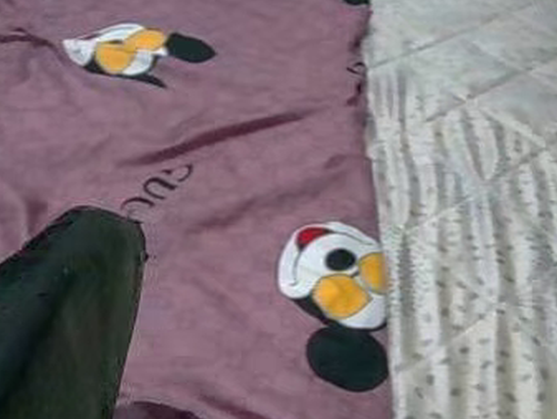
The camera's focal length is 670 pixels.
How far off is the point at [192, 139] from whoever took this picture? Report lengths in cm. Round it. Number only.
54
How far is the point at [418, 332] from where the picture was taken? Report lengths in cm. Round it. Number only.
46
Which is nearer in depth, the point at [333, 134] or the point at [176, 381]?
point at [176, 381]
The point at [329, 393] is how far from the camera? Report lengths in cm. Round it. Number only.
40
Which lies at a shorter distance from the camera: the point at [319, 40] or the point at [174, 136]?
point at [174, 136]
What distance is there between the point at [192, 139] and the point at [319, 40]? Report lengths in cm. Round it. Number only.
20
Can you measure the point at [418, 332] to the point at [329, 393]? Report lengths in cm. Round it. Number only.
10
